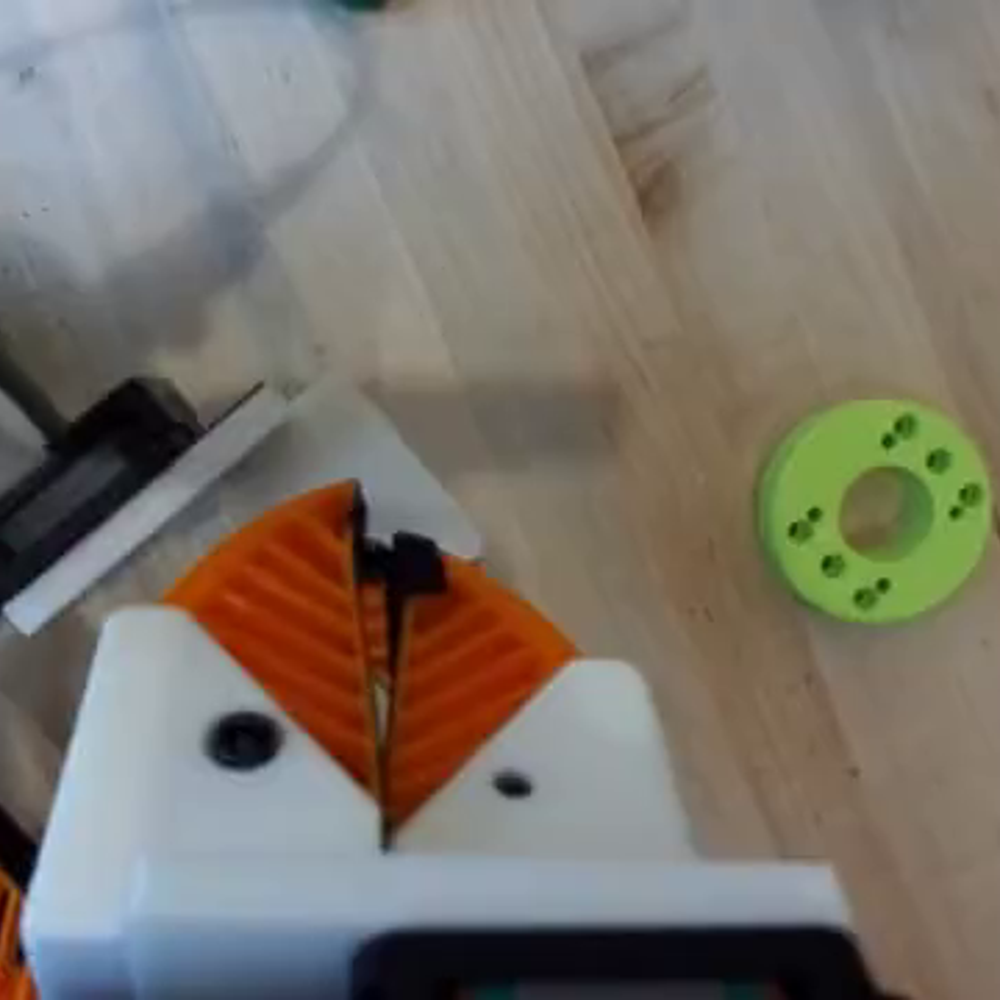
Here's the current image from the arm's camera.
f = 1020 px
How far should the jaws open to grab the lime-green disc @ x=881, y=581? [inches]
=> Around 3.6in.
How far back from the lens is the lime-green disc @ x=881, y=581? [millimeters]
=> Around 401mm.
